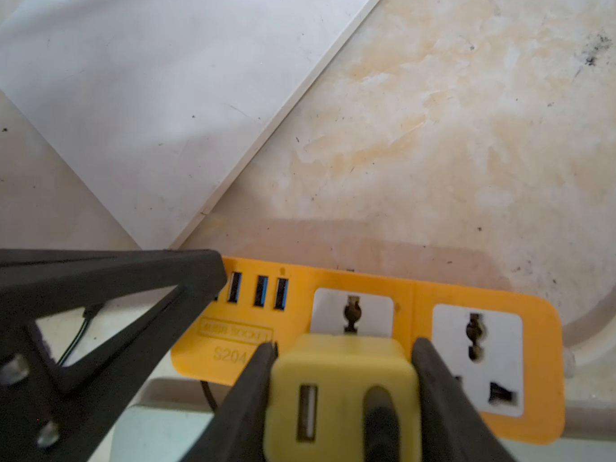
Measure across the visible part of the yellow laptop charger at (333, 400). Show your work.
True span ≈ 3.7 cm
Endpoints: (268, 400), (419, 400)
Span in the image = 419 − 268 = 151 px
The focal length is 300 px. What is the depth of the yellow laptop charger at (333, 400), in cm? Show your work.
Depth = focal length × true span ÷ span in the image = 300 × 3.7 ÷ 151 = 7.4 cm
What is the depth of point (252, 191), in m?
0.177
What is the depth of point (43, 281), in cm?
8.4
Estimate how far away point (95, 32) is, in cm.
20.4
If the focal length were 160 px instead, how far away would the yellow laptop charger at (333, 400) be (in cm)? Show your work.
Depth = focal length × true span ÷ span in the image = 160 × 3.7 ÷ 151 = 3.9 cm
